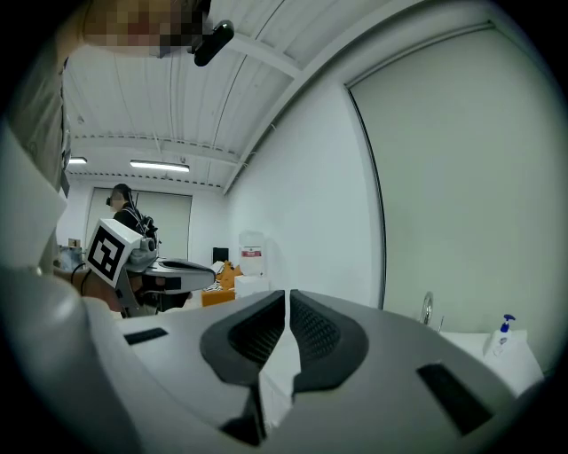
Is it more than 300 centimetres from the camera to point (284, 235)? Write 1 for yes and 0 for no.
0
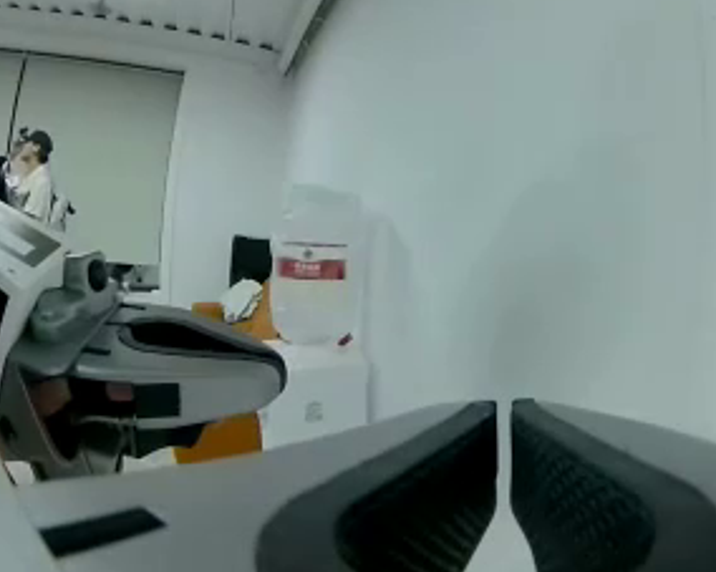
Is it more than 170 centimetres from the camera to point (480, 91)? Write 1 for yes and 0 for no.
0
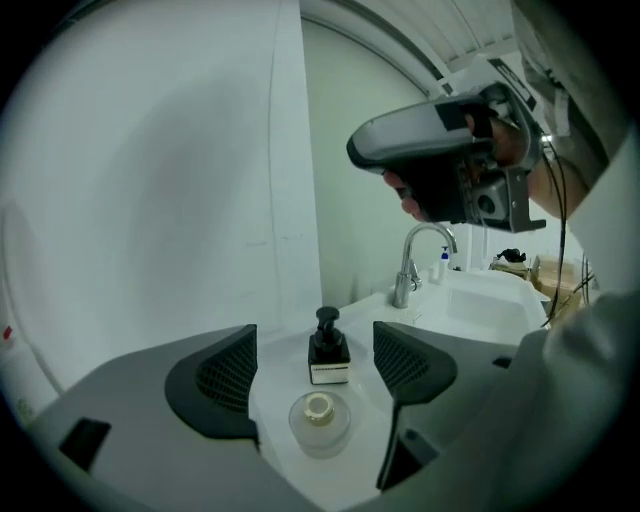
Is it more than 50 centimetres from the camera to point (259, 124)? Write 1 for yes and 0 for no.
0
